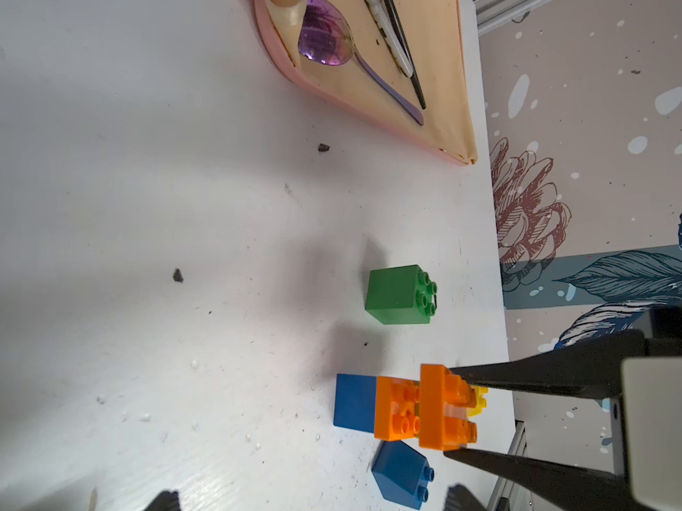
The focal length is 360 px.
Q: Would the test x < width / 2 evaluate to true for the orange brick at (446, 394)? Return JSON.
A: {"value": "no"}
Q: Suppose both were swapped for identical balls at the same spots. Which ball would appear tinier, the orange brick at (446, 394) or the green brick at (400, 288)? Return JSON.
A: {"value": "the green brick"}
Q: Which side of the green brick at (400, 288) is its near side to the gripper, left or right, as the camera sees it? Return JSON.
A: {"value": "left"}
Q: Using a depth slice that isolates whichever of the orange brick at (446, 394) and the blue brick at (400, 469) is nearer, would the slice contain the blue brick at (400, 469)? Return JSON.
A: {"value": "no"}
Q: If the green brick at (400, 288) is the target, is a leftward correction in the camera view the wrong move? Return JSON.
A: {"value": "yes"}
